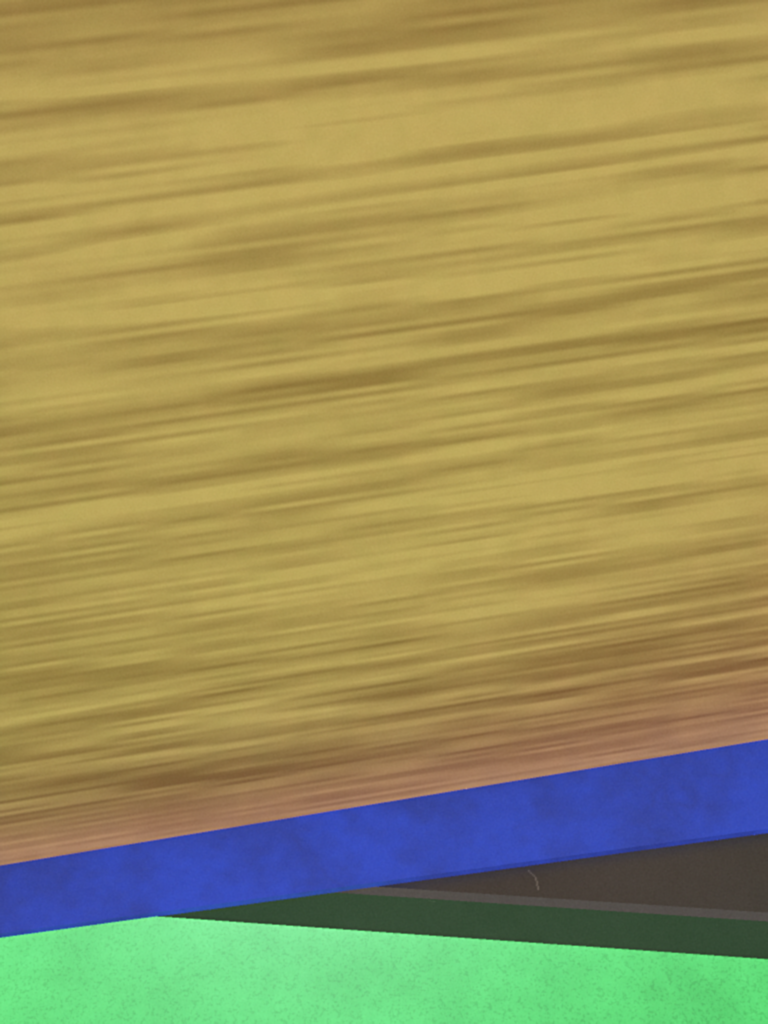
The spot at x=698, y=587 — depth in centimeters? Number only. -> 43.7
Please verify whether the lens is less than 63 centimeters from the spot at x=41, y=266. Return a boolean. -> True
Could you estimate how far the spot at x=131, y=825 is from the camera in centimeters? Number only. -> 47.1
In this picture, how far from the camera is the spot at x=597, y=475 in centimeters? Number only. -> 39.8
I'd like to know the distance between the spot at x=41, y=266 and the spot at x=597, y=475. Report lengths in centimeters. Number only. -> 16.8
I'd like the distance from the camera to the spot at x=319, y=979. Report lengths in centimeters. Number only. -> 116.8
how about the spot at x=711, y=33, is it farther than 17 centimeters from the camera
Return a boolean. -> True
